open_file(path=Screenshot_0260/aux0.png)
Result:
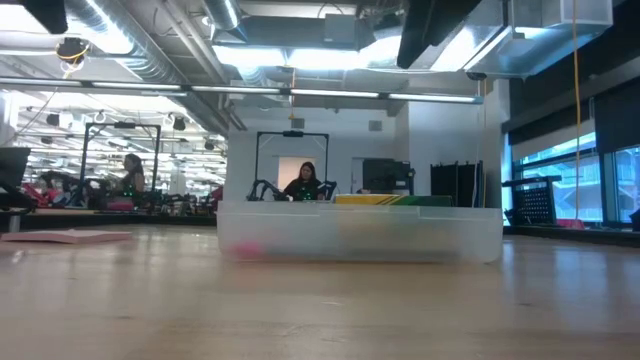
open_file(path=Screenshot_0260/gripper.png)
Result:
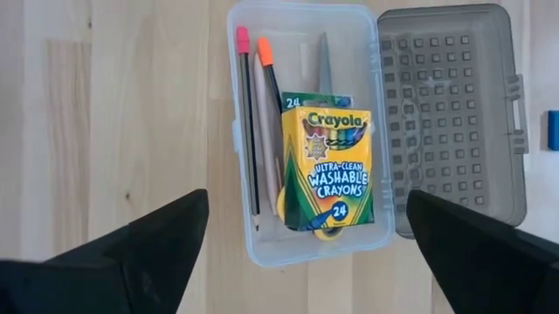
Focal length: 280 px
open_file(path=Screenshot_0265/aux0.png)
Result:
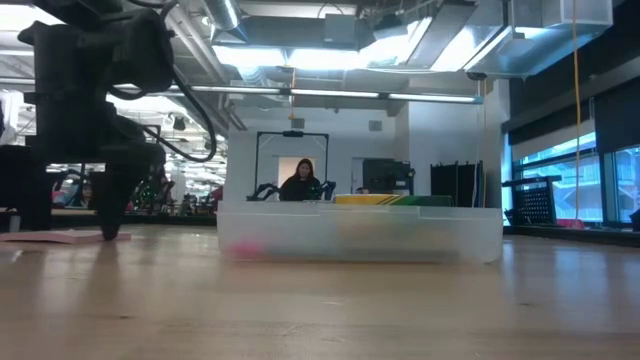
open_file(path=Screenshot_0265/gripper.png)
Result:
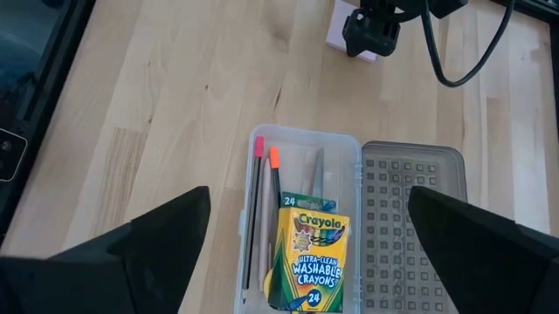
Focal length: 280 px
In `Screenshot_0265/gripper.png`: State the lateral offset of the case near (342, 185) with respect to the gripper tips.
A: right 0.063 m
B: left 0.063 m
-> A
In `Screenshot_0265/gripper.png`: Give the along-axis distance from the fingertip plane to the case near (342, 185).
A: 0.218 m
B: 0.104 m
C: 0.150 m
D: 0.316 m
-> A
